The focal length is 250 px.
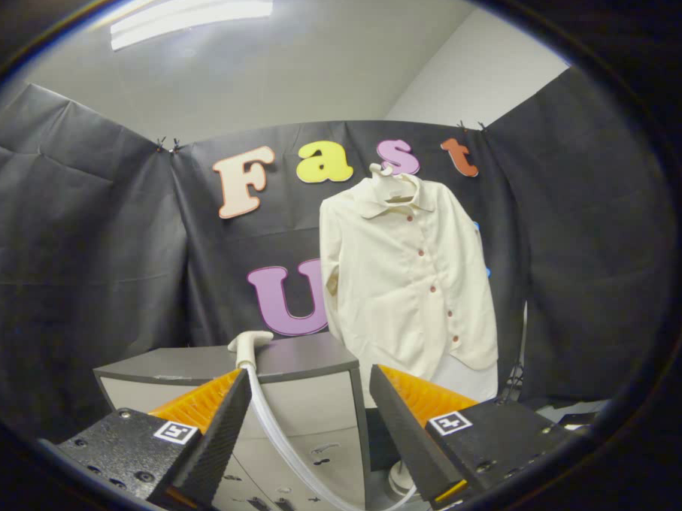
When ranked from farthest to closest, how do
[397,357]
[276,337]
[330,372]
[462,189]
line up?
[462,189] > [276,337] > [397,357] > [330,372]

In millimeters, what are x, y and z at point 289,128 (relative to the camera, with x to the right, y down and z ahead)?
(-225, -708, 1027)

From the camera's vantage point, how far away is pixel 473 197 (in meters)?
1.16

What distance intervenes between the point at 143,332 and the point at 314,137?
1.17 meters

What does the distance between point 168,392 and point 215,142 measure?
1.14 metres

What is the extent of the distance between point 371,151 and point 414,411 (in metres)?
1.22

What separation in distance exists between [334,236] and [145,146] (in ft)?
3.02

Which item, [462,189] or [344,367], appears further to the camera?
[462,189]

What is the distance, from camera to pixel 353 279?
58.6 cm

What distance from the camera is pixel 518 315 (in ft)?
3.18

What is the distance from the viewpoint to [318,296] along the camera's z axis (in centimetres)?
89.9

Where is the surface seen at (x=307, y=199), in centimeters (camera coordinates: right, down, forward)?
(-13.2, -25.9, 96.0)

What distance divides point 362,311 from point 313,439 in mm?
349

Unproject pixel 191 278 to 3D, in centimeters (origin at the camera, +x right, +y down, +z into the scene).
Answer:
(-54.2, 9.3, 77.5)

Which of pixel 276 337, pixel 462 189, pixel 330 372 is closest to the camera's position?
pixel 330 372

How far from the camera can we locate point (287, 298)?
87.8 centimetres

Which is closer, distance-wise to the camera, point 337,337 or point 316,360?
point 316,360

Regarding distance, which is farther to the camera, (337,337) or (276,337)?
(276,337)

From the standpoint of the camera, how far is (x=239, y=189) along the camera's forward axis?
2.980ft

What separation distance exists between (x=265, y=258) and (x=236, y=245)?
0.428ft

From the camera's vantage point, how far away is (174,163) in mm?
841

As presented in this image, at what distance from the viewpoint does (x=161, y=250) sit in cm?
70.9

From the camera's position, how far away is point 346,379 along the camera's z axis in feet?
1.19
